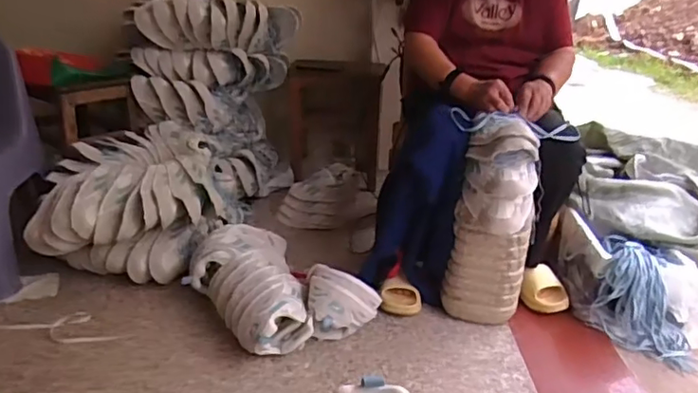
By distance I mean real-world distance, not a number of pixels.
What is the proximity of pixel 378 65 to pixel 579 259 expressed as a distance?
2.938ft

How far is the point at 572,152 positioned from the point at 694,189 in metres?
0.642

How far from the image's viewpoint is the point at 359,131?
1.954 meters

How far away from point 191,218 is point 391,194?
51.3 cm

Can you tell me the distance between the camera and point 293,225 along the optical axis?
1.760 m

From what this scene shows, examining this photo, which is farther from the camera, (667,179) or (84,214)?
(667,179)

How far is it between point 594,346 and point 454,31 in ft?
2.605

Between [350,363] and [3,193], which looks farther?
[3,193]

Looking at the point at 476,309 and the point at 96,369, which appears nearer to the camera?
the point at 96,369

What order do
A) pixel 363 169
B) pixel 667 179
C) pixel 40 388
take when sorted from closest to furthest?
pixel 40 388
pixel 667 179
pixel 363 169

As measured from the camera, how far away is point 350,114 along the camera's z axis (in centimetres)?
194.0

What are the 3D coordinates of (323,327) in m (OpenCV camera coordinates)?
(-0.053, 0.277, 1.222)

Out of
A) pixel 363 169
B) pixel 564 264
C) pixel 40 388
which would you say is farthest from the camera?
pixel 363 169

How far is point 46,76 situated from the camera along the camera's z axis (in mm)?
1581

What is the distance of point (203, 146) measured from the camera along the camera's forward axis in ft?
5.189

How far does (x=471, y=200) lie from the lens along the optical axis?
48.13 inches

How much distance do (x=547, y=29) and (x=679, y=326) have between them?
2.446 feet

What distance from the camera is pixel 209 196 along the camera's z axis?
146.1 cm

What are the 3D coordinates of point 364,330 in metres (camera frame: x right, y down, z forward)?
(0.035, 0.300, 1.294)

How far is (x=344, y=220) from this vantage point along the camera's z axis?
1714 mm

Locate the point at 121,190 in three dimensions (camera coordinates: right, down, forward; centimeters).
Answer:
(-54.2, -1.5, 138.1)

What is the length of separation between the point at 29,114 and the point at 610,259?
4.862 feet

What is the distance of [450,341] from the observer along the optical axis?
1.271 meters
